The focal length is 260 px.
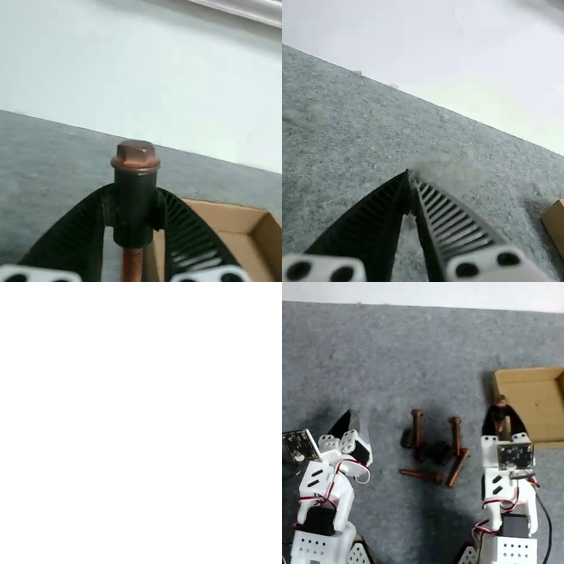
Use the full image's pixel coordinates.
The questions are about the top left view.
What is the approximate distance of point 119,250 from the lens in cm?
25.7

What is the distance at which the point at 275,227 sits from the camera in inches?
11.09

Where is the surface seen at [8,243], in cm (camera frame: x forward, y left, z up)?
(23.8, 11.6, -9.0)

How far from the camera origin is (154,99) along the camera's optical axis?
0.432 meters

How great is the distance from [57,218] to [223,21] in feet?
1.108

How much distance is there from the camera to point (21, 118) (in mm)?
439

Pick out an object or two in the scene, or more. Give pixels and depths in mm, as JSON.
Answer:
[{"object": "upright sleeved bolt", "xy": [133, 194], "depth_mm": 111}]

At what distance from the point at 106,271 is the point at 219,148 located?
12.01 inches

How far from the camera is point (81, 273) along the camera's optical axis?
77 mm

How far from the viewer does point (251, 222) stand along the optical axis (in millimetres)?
305

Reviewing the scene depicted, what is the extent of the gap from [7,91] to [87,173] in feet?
0.679

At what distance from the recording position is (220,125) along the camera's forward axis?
1.467 ft

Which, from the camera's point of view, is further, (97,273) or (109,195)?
(109,195)

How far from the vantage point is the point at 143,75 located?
0.415 m

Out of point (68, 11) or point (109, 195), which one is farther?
point (68, 11)

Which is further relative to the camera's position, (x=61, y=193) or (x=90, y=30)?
(x=90, y=30)

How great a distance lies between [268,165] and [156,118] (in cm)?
22.2

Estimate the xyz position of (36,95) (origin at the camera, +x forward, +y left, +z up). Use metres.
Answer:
(0.437, 0.169, 0.074)
